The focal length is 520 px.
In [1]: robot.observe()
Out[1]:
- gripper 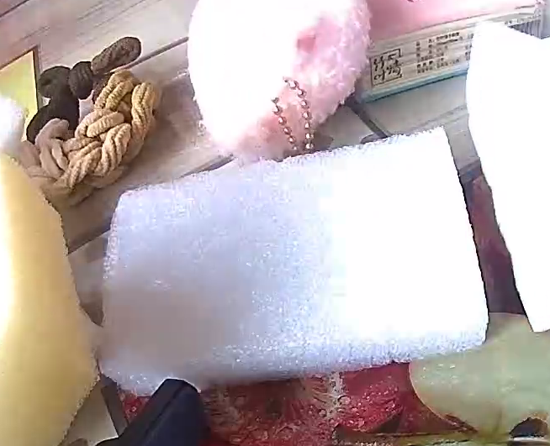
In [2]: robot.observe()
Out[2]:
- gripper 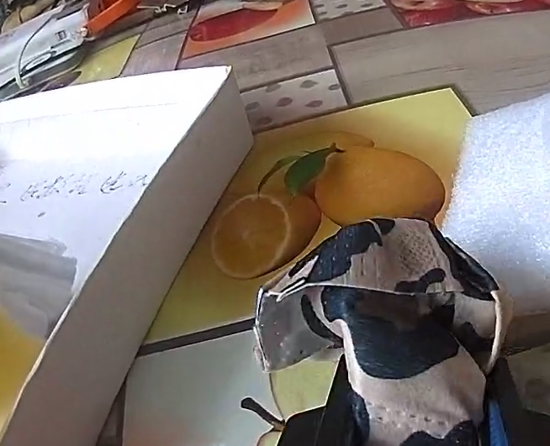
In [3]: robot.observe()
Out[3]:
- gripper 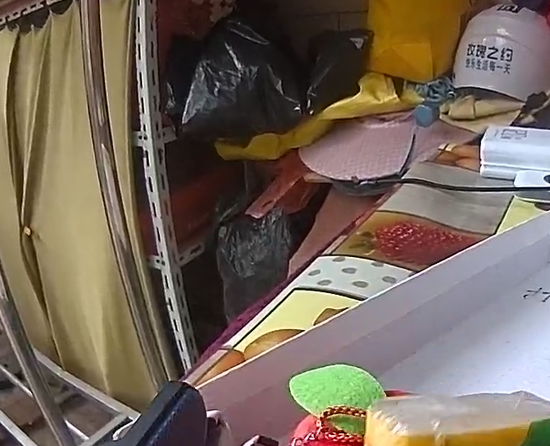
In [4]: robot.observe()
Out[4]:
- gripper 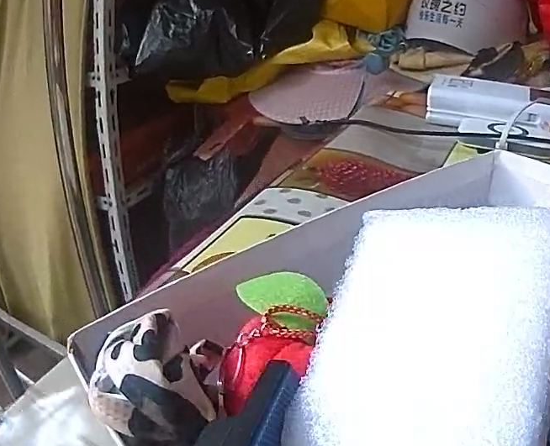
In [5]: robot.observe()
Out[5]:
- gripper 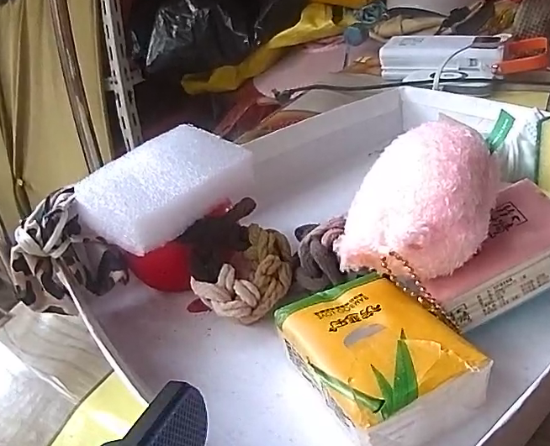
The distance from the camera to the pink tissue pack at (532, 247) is 18.5cm.
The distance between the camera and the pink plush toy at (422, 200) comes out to 17.6cm.
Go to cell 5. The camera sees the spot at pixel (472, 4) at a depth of 79.1cm.
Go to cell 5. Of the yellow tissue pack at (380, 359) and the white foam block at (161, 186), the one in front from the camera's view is the yellow tissue pack.
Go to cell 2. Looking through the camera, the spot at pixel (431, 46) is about 28.8cm away.
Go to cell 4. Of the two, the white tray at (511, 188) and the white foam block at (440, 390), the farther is the white tray.
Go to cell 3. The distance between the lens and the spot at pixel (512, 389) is 20.9cm.
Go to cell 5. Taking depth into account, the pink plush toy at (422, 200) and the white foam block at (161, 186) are 12.5cm apart.
